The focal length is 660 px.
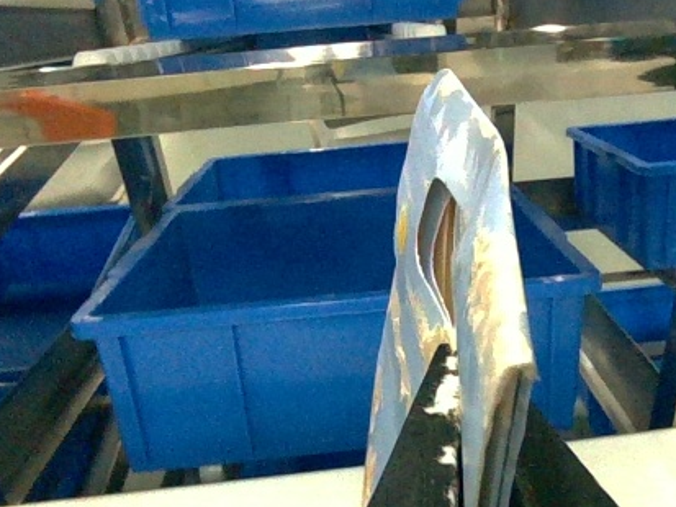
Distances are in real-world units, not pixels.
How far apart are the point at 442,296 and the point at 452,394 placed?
0.04m

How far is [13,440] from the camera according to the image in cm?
70.9

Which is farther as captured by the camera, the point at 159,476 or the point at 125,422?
the point at 159,476

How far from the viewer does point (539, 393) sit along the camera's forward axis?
615 millimetres

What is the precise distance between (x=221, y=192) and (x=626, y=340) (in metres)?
0.74

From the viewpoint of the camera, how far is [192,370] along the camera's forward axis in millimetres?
606

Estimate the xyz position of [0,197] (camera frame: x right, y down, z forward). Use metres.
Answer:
(-0.382, -0.066, 0.790)

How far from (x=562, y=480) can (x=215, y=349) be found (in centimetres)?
54.6

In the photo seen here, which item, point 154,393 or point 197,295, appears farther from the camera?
point 197,295

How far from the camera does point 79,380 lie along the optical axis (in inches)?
33.91

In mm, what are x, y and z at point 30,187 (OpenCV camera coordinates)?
(-377, -83, 852)

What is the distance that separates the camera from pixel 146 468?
64.4 cm

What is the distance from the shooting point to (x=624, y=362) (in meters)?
0.69

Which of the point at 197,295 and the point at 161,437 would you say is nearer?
the point at 161,437

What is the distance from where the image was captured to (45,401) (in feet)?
2.56

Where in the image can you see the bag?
(459, 224)

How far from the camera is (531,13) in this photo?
926mm

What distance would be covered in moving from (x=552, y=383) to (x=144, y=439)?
0.38 m
